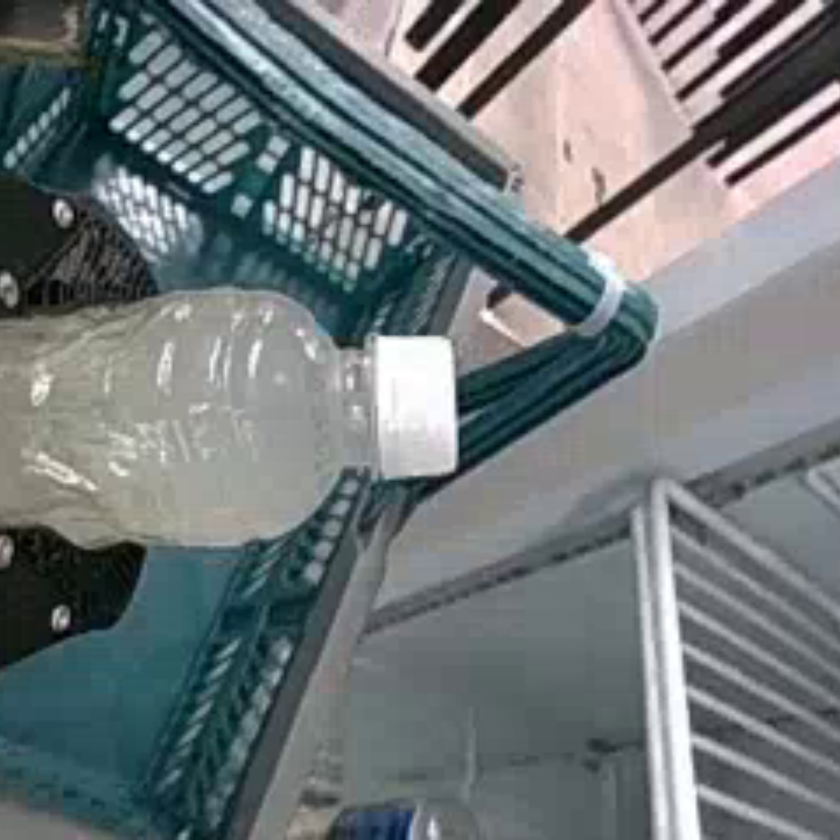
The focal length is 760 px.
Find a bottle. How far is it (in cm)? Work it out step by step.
Location: (155, 421)
Opposite edges: (105, 308), (111, 539)
Size in the image = sqrt((111 - 105)^2 + (539 - 308)^2) = 231 px
True size: about 4.6 cm
Distance from the camera = focal length * true size / size in the image = 760 * 4.6 / 231 = 15.1 cm
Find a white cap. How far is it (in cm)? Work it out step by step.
Location: (414, 365)
Opposite edges: (412, 336), (418, 472)
Size in the image = sqrt((418 - 412)^2 + (472 - 336)^2) = 136 px
True size: about 3.0 cm
Distance from the camera = focal length * true size / size in the image = 760 * 3.0 / 136 = 16.8 cm
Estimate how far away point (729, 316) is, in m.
0.264
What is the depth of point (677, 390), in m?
0.293
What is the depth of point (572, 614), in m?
0.453
